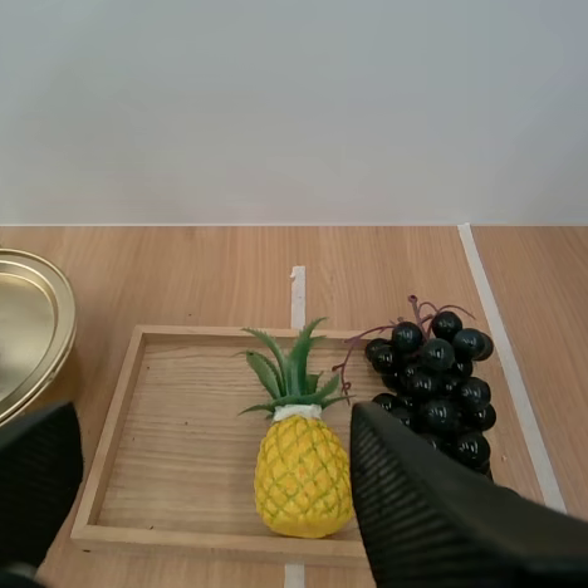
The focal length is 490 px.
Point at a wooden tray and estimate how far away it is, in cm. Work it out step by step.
Pixel: (172, 471)
Endpoints: (218, 556), (233, 329)
Apparent size = sqrt((233 - 218)^2 + (556 - 329)^2) = 227 px
Physical size: about 15.8 cm
Depth = focal length * physical size / apparent size = 490 * 15.8 / 227 = 34.1 cm
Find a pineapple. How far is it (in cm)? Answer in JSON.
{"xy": [304, 500], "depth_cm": 25.5}
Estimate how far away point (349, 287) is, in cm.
43.7
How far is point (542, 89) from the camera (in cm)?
37.9
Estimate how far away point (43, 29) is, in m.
0.362
